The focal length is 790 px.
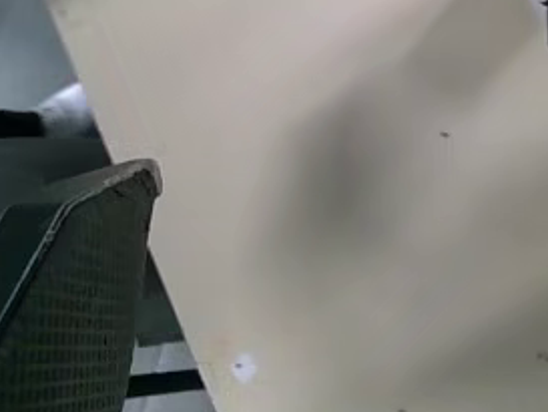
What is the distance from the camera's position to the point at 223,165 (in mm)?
168

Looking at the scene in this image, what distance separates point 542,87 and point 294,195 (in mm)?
53

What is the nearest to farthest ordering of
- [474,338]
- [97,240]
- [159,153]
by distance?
1. [97,240]
2. [474,338]
3. [159,153]

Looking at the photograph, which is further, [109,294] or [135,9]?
[135,9]

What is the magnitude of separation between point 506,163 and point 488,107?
0.039 ft

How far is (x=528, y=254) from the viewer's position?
135 mm

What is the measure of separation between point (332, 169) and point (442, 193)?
24mm

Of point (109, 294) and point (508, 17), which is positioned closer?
point (109, 294)

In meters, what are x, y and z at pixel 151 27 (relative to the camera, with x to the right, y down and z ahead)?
(-0.029, -0.042, 0.187)

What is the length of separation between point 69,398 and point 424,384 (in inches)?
3.00

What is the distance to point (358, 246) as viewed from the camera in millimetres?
150

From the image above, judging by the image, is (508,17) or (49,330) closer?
(49,330)

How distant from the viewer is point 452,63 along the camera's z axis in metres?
0.151

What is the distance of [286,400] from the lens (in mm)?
149

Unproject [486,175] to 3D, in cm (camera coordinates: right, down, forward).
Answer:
(3.9, -0.5, 14.2)

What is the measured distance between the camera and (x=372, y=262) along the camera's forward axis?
148mm

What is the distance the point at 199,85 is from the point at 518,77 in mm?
71

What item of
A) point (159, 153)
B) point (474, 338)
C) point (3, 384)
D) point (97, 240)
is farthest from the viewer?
point (159, 153)

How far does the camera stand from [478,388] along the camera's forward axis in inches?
5.27

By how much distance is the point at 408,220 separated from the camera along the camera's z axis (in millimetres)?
147

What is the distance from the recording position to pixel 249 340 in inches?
6.13

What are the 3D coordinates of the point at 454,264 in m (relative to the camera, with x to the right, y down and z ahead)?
(0.033, 0.011, 0.141)
